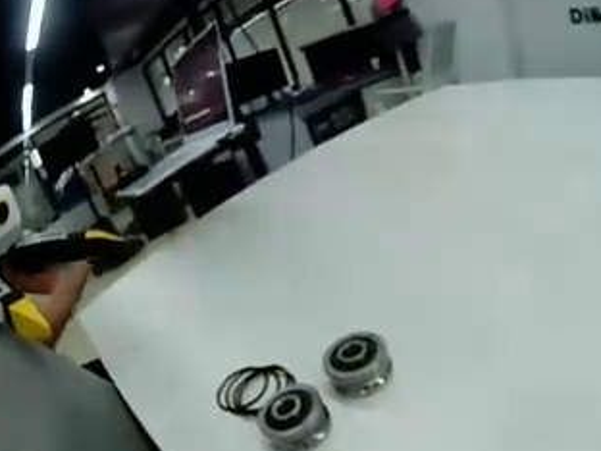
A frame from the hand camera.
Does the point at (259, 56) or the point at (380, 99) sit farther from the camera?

the point at (259, 56)

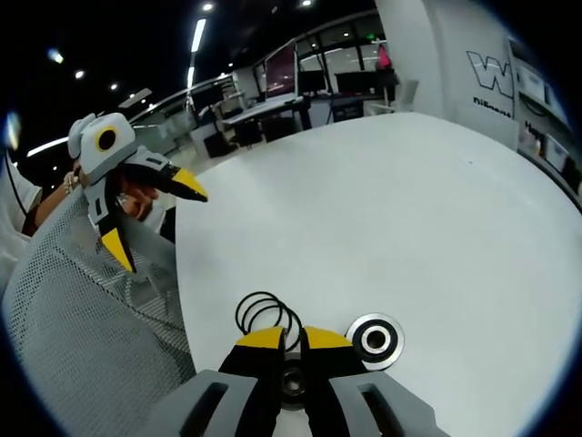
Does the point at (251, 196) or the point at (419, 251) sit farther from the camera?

the point at (251, 196)

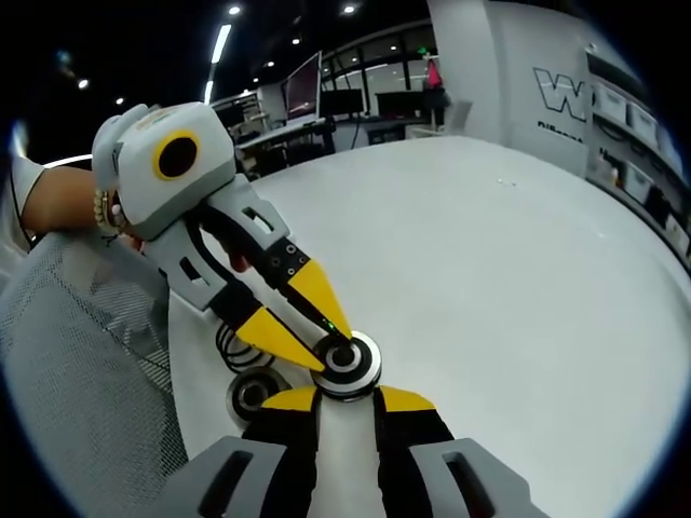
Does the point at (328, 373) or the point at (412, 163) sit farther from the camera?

the point at (412, 163)

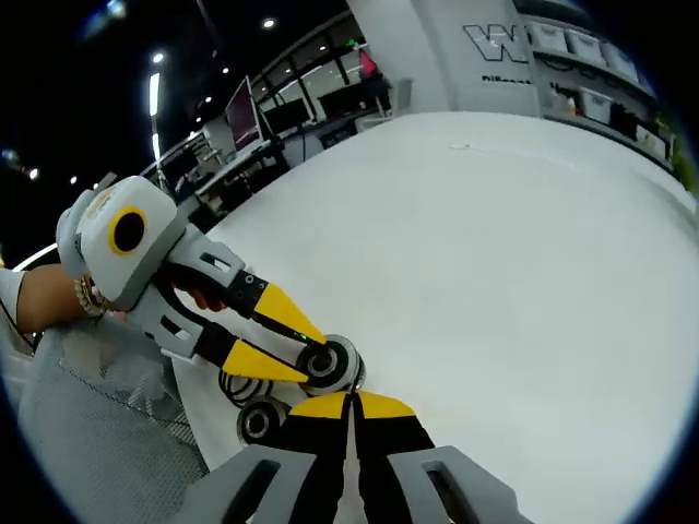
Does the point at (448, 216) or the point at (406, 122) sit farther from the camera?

the point at (406, 122)

